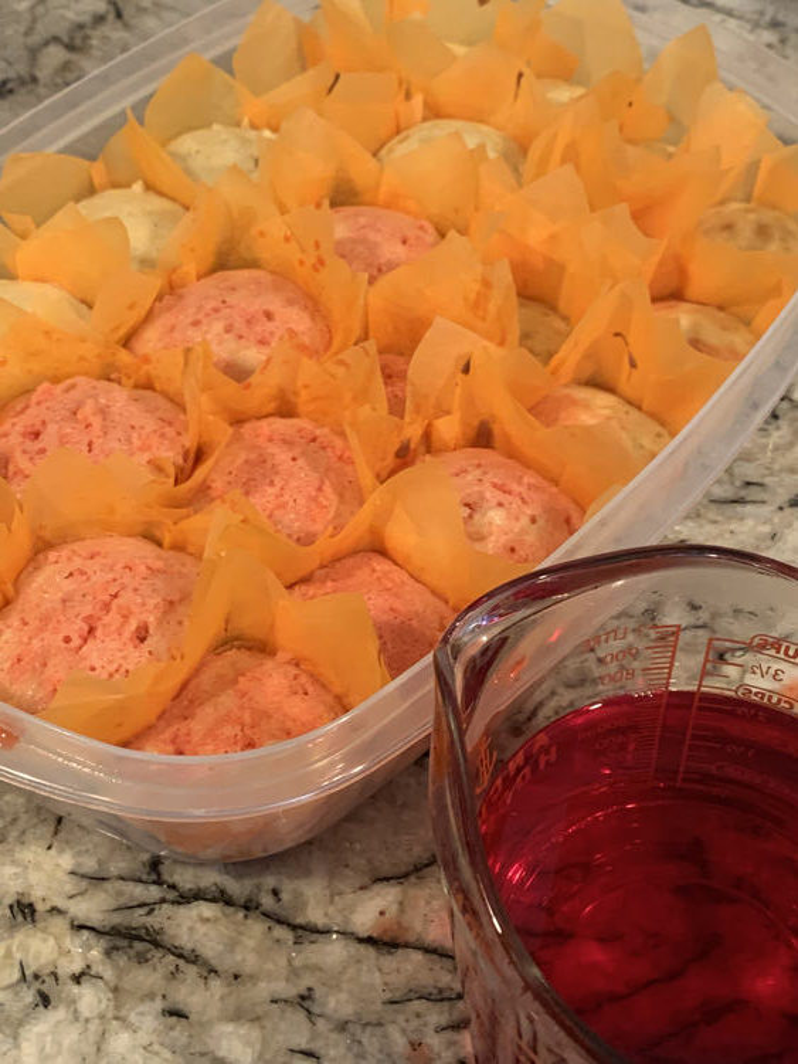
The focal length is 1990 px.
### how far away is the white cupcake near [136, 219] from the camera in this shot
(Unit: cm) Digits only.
79.8

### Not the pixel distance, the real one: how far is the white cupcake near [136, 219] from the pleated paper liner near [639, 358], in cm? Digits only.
21.3

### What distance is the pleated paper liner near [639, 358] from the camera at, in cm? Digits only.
73.4

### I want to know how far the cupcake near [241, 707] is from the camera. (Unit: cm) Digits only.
63.5

